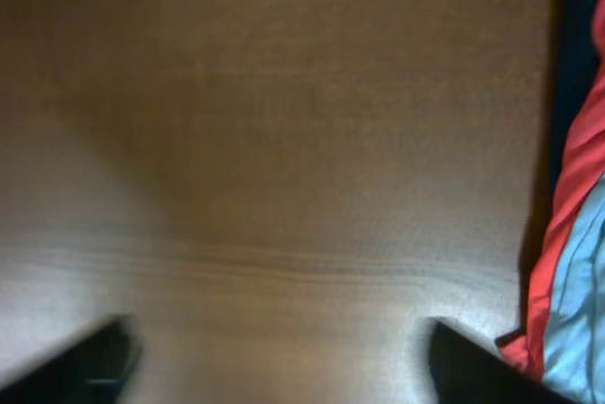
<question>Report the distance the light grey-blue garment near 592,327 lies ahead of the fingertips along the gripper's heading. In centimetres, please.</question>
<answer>13.6</answer>
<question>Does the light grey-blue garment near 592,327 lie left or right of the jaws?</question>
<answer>right</answer>
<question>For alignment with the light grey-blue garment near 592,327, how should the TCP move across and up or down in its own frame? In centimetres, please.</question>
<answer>right 23.5, down 12.6</answer>
